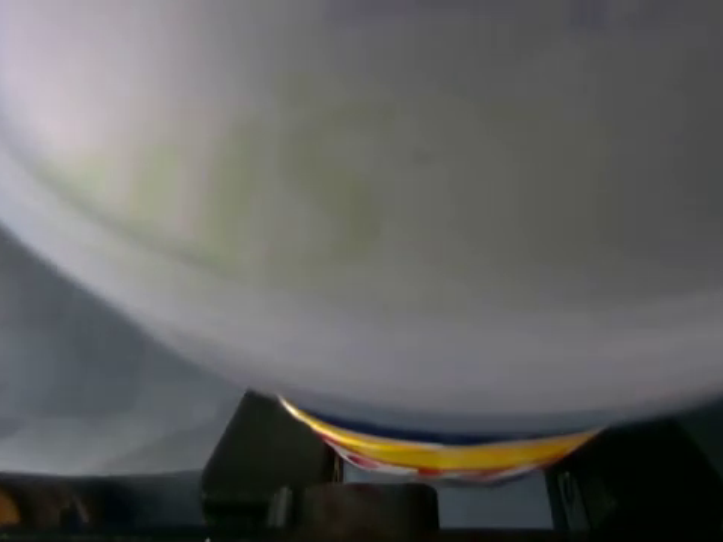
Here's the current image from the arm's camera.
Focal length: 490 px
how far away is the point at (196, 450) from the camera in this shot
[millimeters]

220mm

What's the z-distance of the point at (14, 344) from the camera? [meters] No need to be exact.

0.26m

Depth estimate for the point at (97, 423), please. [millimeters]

232mm

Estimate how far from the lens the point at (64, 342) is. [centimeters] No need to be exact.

25cm

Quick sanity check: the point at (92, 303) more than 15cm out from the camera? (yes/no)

yes

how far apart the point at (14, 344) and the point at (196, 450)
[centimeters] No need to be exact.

11cm

